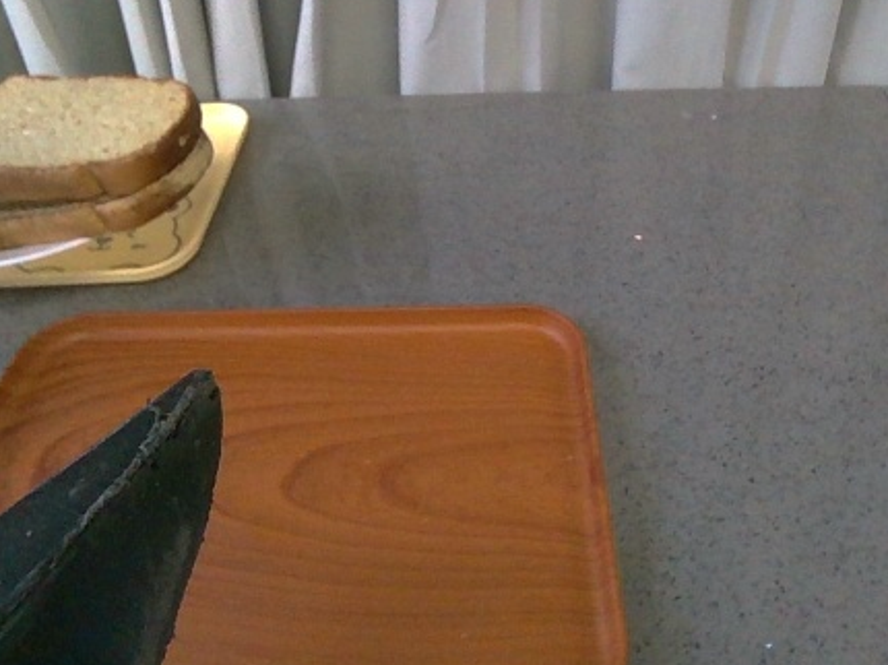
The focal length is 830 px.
Determine the axial distance between the fingertips and the wooden tray located at [407, 542].
=> That'd be 15.8 centimetres.
How much do the fingers need to go left or right to get in line with the wooden tray located at [407, 542]?
=> It comes to 4.6 centimetres left.
How far above or below the gripper's pointing line is the wooden tray located at [407, 542] in the wrist camera image?
=> Shift 22.9 centimetres down to line up.
